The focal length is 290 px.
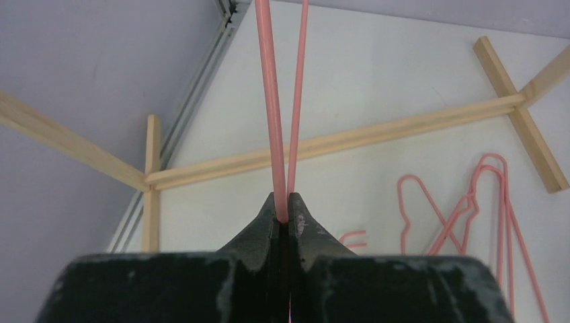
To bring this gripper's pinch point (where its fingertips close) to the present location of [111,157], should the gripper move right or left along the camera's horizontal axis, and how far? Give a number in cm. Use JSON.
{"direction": "left", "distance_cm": 23.4}

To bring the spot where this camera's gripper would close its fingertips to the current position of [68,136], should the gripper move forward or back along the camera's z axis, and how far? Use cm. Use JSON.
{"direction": "forward", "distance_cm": 17.2}

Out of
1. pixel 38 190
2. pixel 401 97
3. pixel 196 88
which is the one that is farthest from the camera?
pixel 196 88

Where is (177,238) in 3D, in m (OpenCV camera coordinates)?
(-0.175, 0.119, 0.455)

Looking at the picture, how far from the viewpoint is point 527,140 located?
16.74 inches

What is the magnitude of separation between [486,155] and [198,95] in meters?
0.506

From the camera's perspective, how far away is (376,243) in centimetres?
41.2

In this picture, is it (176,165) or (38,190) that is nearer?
(38,190)

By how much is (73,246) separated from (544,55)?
0.826 meters

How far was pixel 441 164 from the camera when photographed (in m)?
0.440

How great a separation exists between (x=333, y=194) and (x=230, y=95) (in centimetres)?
26.4

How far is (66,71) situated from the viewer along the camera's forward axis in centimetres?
37.4

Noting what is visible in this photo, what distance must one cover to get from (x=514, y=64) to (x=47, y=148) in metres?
0.720

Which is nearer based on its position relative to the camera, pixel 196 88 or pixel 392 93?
pixel 392 93

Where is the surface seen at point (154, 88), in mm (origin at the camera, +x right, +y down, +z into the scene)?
(-244, -134, 524)

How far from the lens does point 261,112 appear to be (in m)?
0.515

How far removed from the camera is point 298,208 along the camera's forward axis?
118 mm

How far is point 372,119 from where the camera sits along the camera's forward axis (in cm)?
48.1

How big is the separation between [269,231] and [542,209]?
472 mm

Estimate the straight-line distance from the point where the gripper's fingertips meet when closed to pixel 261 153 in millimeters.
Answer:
295

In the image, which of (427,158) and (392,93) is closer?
(427,158)

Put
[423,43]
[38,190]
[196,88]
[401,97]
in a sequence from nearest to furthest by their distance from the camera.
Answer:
[38,190]
[401,97]
[423,43]
[196,88]

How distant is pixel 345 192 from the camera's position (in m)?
0.444

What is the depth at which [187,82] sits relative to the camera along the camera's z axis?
59.5 cm

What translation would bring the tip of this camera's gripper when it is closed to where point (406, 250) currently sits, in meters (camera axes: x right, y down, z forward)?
(0.166, 0.104, 0.254)

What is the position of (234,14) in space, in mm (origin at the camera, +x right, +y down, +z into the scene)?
(-120, -326, 637)

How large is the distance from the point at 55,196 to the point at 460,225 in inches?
22.53
